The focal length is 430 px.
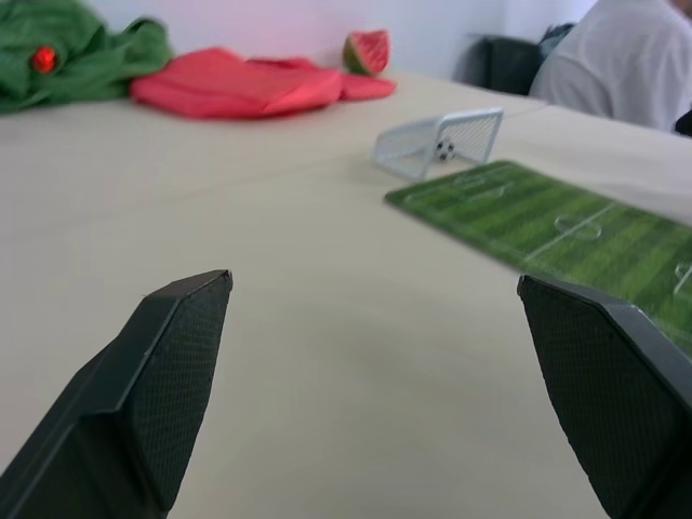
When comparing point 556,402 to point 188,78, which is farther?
point 188,78

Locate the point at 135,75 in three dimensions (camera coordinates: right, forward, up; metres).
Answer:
(-0.259, 0.522, 0.229)

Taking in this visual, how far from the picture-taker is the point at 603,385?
0.070m

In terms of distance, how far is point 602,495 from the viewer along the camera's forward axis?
0.071 meters

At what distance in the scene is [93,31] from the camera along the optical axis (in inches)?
20.12

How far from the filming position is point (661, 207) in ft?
1.253

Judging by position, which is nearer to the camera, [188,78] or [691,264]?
[691,264]

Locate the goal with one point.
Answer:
(444, 137)

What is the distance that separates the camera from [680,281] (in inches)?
10.47

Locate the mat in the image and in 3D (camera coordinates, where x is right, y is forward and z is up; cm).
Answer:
(562, 231), at (16.1, 31.6, 2.1)

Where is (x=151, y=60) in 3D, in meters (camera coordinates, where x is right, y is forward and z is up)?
(-0.247, 0.540, 0.257)

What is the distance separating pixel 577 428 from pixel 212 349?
0.072 m

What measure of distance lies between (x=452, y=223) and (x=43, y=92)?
0.447m

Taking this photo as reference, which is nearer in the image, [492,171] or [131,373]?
[131,373]

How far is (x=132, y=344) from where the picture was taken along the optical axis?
65 millimetres

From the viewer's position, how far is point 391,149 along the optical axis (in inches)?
15.51

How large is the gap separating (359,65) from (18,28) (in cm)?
53.1

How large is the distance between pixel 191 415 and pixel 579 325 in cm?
7.2

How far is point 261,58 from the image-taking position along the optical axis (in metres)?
0.675
